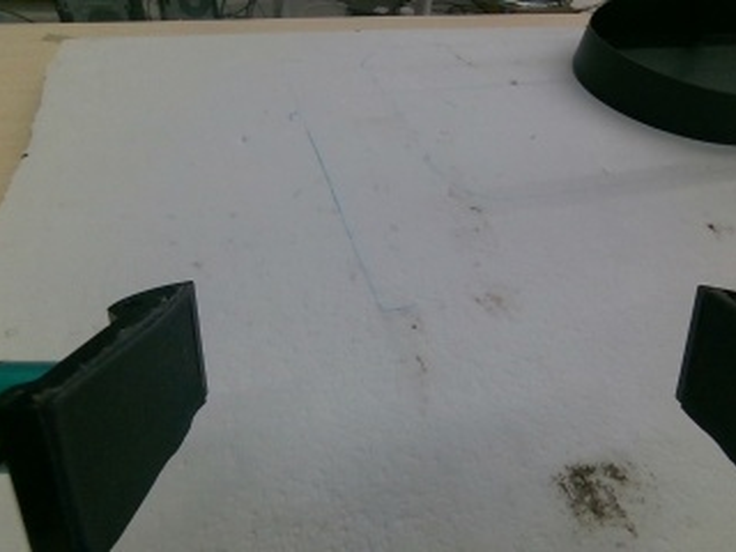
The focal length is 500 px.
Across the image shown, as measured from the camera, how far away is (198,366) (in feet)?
0.285

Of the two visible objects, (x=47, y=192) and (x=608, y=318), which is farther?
(x=47, y=192)

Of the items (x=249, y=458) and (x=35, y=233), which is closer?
(x=249, y=458)

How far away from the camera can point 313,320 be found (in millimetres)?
182

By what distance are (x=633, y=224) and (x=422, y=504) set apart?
0.173 m

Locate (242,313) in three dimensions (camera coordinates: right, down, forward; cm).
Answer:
(-4.5, 1.4, 18.2)

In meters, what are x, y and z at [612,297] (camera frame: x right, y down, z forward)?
(0.100, 0.009, 0.200)

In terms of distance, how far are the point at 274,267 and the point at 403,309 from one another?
5.3 cm

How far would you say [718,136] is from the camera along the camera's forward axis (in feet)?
0.948

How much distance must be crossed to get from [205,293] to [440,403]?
0.094 metres

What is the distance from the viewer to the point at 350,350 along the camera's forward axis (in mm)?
174

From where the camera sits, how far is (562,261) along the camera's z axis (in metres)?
0.213

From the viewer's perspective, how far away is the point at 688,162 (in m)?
0.279

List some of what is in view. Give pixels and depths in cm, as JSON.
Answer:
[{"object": "tray", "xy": [732, 70], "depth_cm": 38.1}]

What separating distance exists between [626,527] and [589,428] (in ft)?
0.099

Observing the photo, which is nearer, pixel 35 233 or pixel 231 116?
pixel 35 233

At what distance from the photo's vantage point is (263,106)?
0.286 meters

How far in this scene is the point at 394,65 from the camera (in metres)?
0.336
